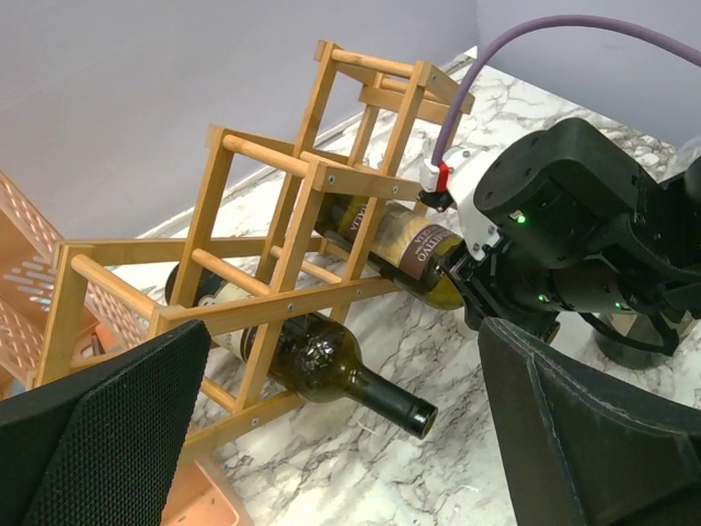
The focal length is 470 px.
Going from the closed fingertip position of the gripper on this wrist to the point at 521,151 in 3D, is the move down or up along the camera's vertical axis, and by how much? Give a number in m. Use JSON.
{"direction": "up", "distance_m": 0.084}

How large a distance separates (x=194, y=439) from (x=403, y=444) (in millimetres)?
198

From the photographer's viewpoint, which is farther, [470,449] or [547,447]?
[470,449]

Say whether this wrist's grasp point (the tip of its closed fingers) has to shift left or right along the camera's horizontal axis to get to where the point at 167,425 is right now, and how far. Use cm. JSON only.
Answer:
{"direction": "left", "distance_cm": 4.3}

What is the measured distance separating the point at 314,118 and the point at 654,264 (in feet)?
1.152

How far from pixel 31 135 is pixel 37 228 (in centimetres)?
18.4

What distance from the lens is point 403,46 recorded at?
793 millimetres

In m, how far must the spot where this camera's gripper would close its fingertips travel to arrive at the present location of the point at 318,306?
0.269

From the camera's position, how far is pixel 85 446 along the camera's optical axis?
0.084 meters

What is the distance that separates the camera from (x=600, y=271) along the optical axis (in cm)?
26.4

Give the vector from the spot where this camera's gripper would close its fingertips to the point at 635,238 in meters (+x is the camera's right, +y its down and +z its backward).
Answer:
(0.144, -0.033, -0.081)

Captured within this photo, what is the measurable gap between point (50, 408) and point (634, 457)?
92 millimetres

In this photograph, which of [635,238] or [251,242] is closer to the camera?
[635,238]

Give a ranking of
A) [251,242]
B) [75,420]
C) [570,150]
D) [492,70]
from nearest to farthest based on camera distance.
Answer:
1. [75,420]
2. [570,150]
3. [251,242]
4. [492,70]

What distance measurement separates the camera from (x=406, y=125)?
0.422 meters

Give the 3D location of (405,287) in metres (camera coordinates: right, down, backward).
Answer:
(0.055, 0.025, -0.470)

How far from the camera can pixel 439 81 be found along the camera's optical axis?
43.5 centimetres

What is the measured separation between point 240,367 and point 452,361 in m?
0.230

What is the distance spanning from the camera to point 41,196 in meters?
0.584

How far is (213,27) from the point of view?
0.592m

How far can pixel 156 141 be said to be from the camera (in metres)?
0.631

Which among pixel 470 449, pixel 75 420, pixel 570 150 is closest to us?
pixel 75 420

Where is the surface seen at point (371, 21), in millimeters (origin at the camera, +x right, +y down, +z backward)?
(33, -370, -727)

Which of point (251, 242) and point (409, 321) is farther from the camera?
point (409, 321)

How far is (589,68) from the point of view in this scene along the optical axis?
0.730m

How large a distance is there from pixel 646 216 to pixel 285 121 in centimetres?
58.9

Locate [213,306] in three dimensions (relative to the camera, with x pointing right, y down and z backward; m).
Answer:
(-0.090, 0.028, -0.314)
